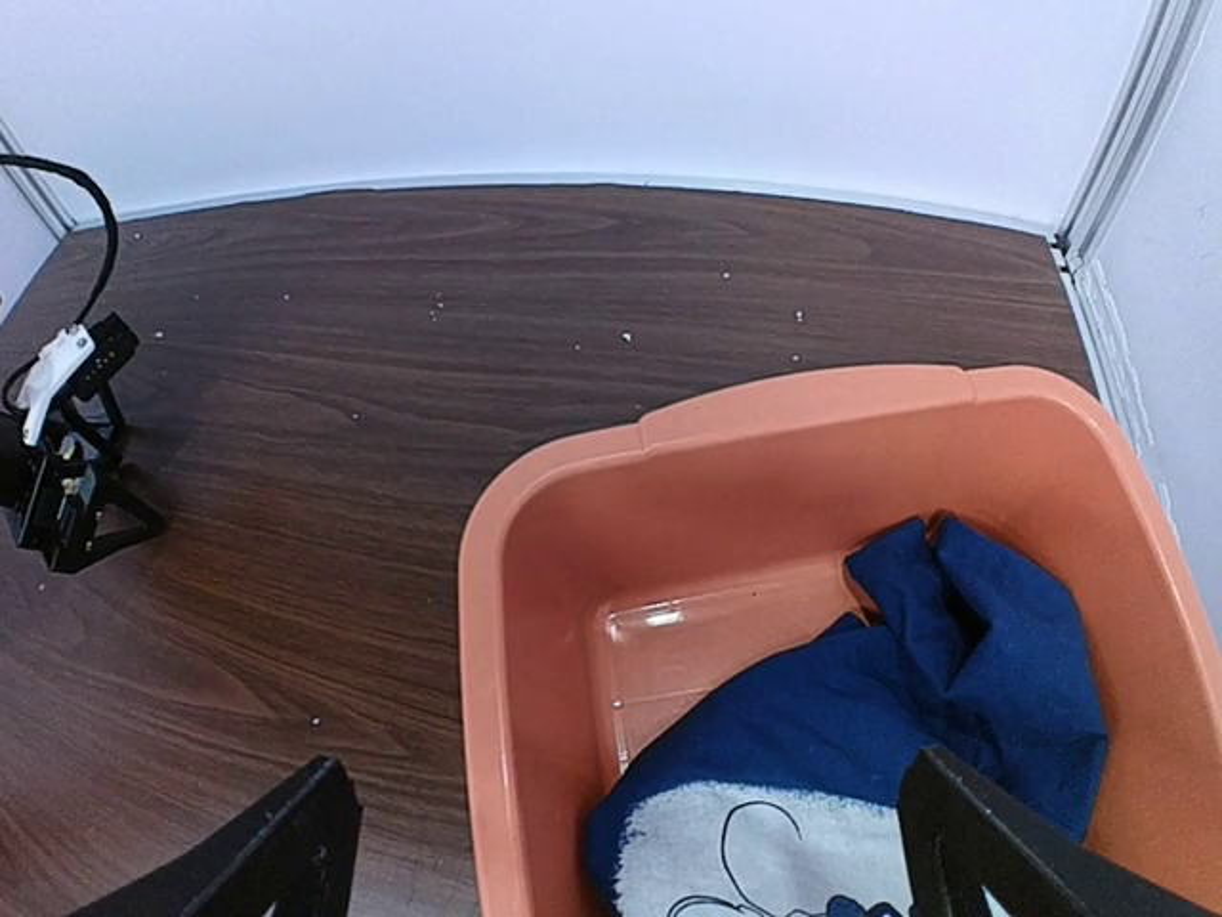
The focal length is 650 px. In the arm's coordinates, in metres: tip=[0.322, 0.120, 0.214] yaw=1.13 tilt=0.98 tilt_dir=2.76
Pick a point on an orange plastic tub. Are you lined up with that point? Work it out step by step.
Orange plastic tub: at (659, 553)
Going straight down, the gripper lands at: (663, 810)
Error right in the picture ≈ 0.001 m
Error up in the picture ≈ 0.113 m
Picture right, in the arm's axes = (cos(yaw), sin(yaw)) = (cos(1.13), sin(1.13)) = (0.427, 0.904)
Picture up, in the arm's axes = (-sin(yaw), cos(yaw)) = (-0.904, 0.427)
Move = error right · picture right + error up · picture up = 0.001 · (0.427, 0.904) + 0.113 · (-0.904, 0.427) = (-0.102, 0.049) m
Target = tip + move = (0.322, 0.120) + (-0.102, 0.049) = (0.220, 0.169) m
Distance to move = √((-0.102)² + 0.049²) = 0.113 m
Lined up (within 0.02 m)? 0.113 ≥ 0.02, so no
